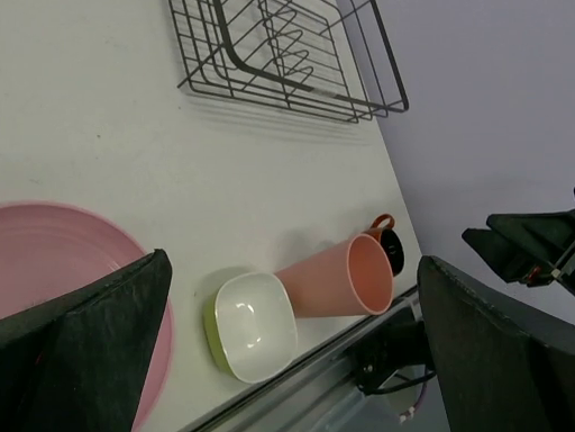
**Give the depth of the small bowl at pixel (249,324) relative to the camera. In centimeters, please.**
49 centimeters

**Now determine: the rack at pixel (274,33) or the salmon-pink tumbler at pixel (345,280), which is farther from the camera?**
the rack

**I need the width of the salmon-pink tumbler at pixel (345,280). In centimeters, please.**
7 centimeters

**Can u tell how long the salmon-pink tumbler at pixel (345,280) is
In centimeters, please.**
12 centimeters

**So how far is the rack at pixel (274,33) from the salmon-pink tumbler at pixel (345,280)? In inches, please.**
17 inches

